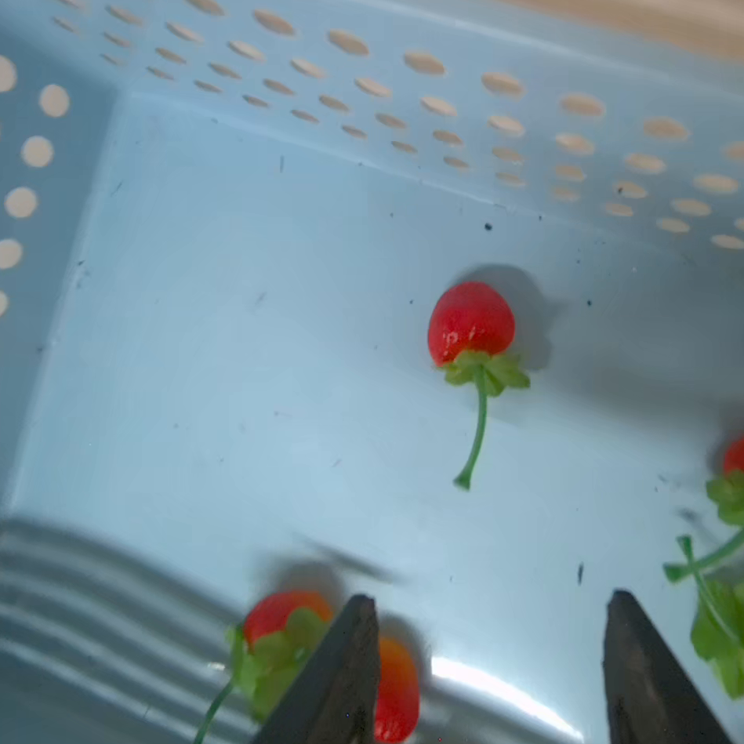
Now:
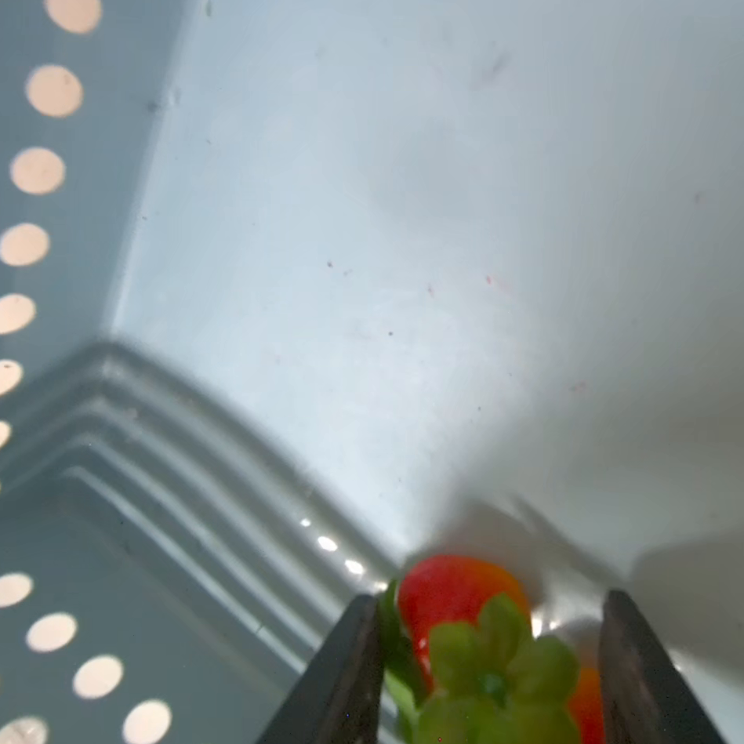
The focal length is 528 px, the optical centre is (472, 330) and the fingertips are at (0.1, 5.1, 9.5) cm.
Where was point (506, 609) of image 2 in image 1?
[304, 615]
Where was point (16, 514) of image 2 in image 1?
out of view
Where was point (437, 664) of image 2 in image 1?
[260, 656]
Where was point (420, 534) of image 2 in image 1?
[258, 588]
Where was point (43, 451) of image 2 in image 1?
out of view
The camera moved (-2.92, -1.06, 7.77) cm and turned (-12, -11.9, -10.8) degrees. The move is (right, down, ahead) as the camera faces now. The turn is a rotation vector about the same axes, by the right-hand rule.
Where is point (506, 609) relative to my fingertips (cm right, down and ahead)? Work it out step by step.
Same point in image 1: (304, 615)
Lens distortion: small
With the camera's turn undone = (304, 615) rotated by (12, 11.9, 10.8) degrees = (393, 454)
Parallax in y = 454 - 609 = -155 px
Pixels from centre = 454 - 330 = 124 px
Depth = (focal length · move down - pixels from centre · move ahead) / parallax = (528 · (-1.06) - 124 · 7.77) / (-155) = (-559.68 - 963.48) / (-155) = -1523.16 / (-155) = 9.8 cm
Right of the camera ≈ 0.6 cm
Down from the camera ≈ 4.8 cm
Offset = (right, down, depth) - fingertips = (0.6, 4.8, 9.8) - (0.1, 5.1, 9.5) = (0.5, -0.3, 0.3) cm
Between the fingers? yes
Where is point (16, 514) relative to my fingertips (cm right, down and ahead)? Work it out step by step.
Same point in image 1: out of view, so can't triangulate
Depth by eye ≈ 12.7 cm
Right of the camera ≈ -11.0 cm
Down from the camera ≈ 4.1 cm
Offset = (right, down, depth) - fingertips = (-11.0, 4.1, 12.7) - (0.1, 5.1, 9.5) = (-11.1, -1.0, 3.2) cm
Between the fingers? no
